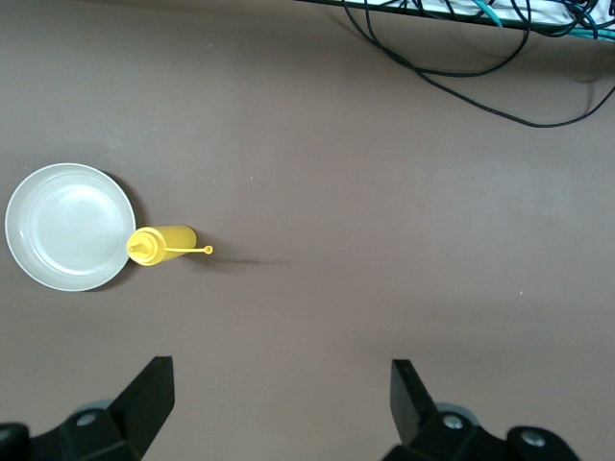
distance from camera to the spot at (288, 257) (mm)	599
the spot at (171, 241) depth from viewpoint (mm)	474
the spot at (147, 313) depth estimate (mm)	601
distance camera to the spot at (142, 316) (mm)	601
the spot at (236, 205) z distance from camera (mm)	594
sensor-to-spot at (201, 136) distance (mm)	588
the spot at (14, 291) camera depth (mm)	596
